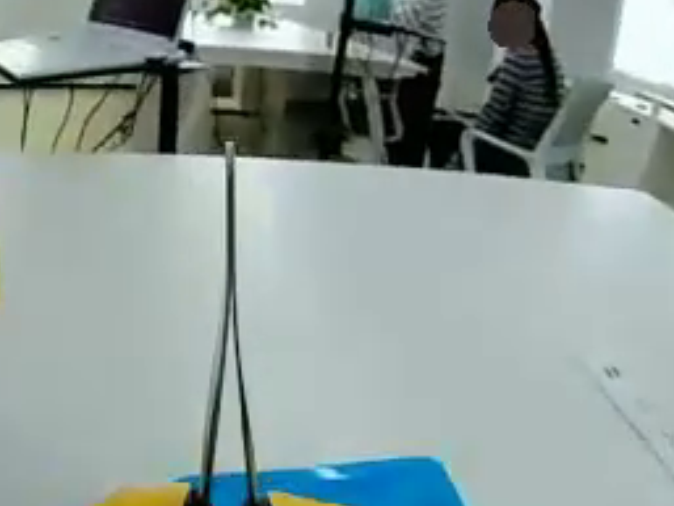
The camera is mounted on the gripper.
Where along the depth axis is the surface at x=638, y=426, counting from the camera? approximately 36.1 cm
